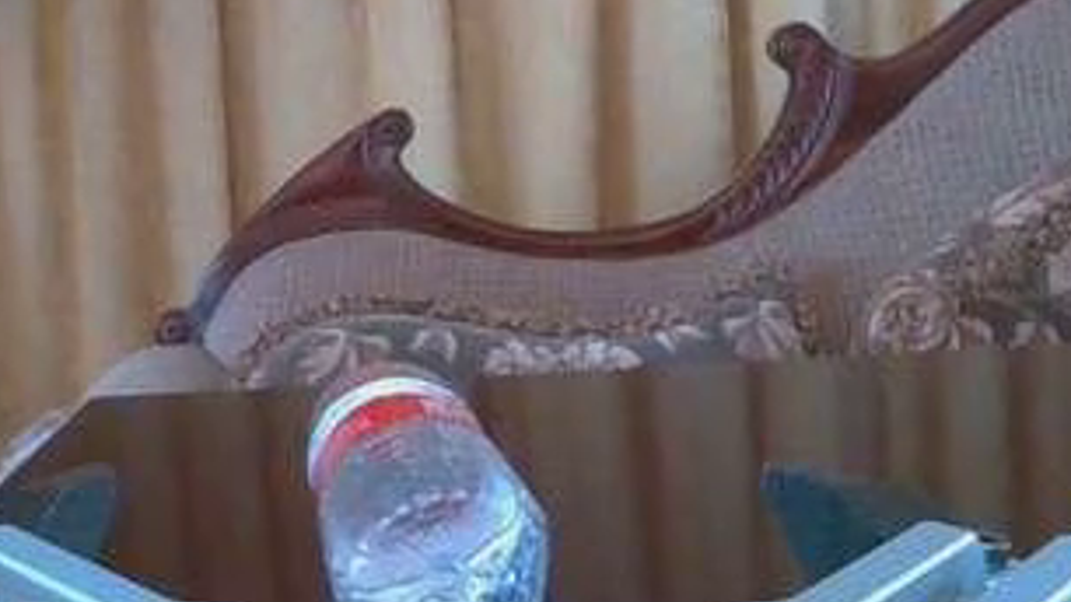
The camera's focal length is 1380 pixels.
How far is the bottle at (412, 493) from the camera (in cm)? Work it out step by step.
True size ≈ 6.8 cm
Endpoints: (313, 493), (530, 493)
Size in the image = 530 − 313 = 217 px
Depth = focal length × true size / size in the image = 1380 × 6.8 / 217 = 43.2 cm
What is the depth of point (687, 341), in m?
1.656
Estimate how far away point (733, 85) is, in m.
2.365
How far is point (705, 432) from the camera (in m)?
0.599
